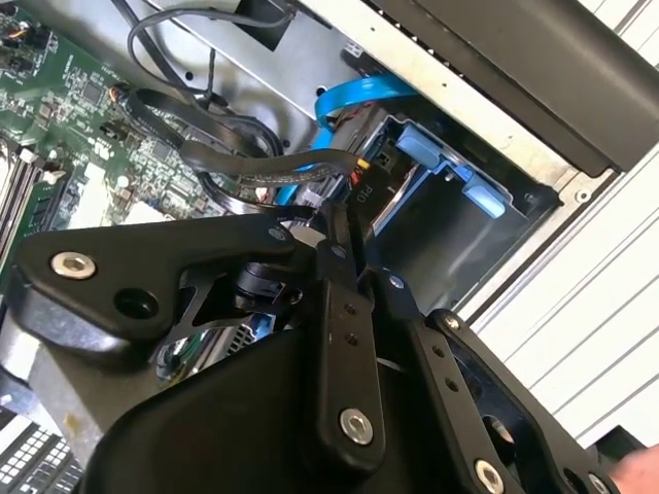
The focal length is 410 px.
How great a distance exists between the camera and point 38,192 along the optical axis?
0.952ft

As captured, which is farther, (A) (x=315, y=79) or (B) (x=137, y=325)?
(A) (x=315, y=79)

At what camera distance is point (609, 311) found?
1.104 ft

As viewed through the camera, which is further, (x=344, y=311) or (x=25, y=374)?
(x=344, y=311)

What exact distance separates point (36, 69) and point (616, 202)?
430 millimetres

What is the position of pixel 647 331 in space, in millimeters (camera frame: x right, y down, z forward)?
(270, 73, 341)

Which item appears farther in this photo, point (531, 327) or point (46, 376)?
point (531, 327)

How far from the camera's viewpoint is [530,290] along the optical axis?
33.7 cm

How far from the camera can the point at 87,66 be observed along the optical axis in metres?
0.277

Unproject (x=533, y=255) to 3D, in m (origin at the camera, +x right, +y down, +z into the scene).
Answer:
(0.077, 0.004, 0.151)

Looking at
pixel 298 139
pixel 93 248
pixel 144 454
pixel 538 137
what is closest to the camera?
pixel 144 454

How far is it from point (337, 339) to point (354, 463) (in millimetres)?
26

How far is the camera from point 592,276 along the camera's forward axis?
327 mm

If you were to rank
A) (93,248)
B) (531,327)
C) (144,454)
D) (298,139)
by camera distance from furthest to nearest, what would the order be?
(531,327), (298,139), (93,248), (144,454)

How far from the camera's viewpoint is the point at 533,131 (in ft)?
0.430

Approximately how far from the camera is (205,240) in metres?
0.096

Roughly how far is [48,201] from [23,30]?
0.377ft

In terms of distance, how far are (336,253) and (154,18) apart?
15.3cm

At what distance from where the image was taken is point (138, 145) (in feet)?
0.964

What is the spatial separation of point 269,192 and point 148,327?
0.186m

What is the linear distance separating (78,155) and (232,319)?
0.267 meters

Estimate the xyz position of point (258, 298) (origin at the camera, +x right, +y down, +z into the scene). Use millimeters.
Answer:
(-18, 14, 109)

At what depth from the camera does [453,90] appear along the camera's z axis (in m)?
0.128
